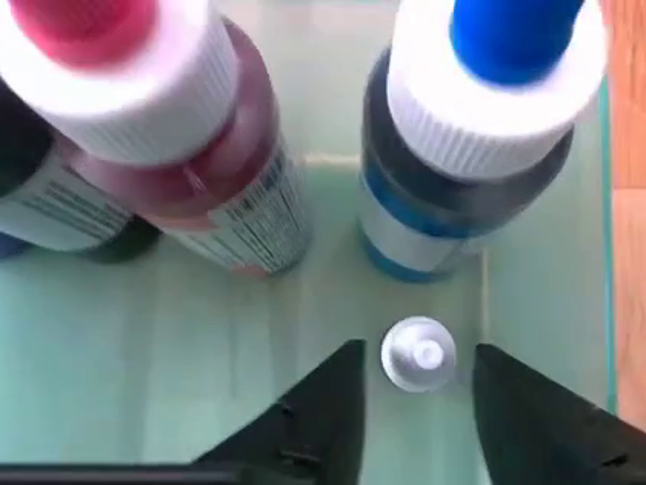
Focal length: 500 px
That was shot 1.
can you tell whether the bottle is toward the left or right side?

left

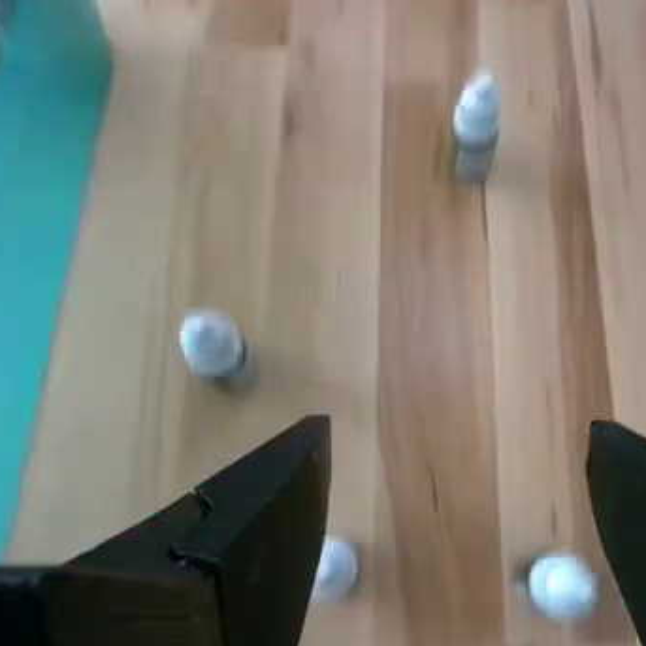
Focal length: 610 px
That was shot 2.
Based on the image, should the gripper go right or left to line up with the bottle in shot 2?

right

